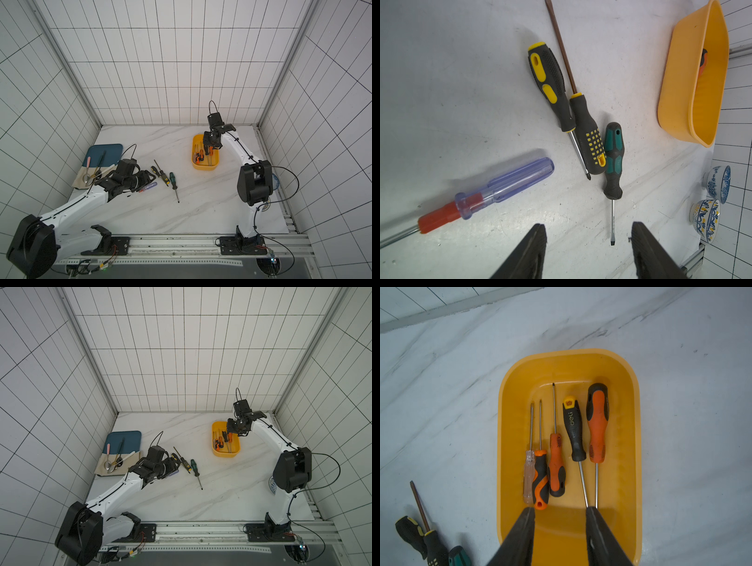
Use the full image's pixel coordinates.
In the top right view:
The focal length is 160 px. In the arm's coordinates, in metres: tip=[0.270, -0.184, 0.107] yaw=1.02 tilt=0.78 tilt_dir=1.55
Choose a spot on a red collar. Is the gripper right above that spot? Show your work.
Red collar: pixel (440, 217)
Spot straight below the gripper: (533, 188)
Gap right in the picture ≈ -0.068 m
Gap up in the picture ≈ -0.004 m
Picture right, in the arm's axes = (cos(yaw), sin(yaw)) = (cos(1.02), sin(1.02)) = (0.523, 0.852)
Picture up, in the arm's axes = (-sin(yaw), cos(yaw)) = (-0.852, 0.523)
Move = gap right · picture right + gap up · picture up = -0.068 · (0.523, 0.852) + (-0.004) · (-0.852, 0.523) = (-0.032, -0.060) m
New position = tip + move = (0.270, -0.184) + (-0.032, -0.060) = (0.238, -0.244) m
Length of the move = √((-0.032)² + (-0.060)²) = 0.068 m
Lined up (within 0.02 m)? 0.068 ≥ 0.02, so no
